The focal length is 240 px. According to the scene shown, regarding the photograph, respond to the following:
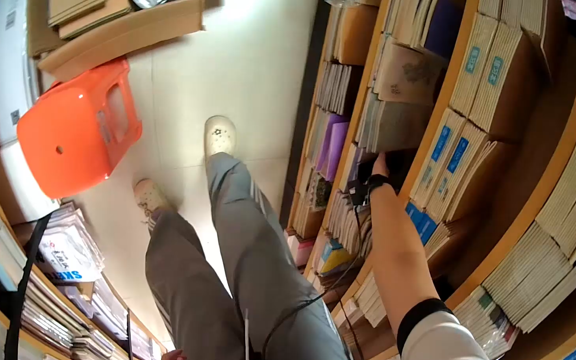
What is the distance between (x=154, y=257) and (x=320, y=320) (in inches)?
19.31

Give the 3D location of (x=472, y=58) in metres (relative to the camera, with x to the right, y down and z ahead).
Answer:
(0.283, -0.200, 0.258)

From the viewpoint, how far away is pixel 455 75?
30.4cm

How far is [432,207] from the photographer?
390mm

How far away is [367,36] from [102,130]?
66.0 centimetres

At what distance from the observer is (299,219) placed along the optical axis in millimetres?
930

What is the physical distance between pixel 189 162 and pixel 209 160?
0.321ft

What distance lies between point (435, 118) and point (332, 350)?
45.6cm

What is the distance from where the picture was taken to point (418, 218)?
16.97 inches

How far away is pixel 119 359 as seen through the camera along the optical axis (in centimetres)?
66.2

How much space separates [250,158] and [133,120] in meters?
0.439

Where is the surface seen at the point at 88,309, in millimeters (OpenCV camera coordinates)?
(-770, 460, 575)

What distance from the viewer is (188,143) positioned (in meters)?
0.752

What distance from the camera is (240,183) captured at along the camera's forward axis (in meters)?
0.679

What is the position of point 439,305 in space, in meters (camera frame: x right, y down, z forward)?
(0.179, 0.143, 0.213)

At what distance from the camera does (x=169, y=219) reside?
2.336ft

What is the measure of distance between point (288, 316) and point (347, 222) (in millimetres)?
341

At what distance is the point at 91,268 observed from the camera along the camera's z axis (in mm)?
608
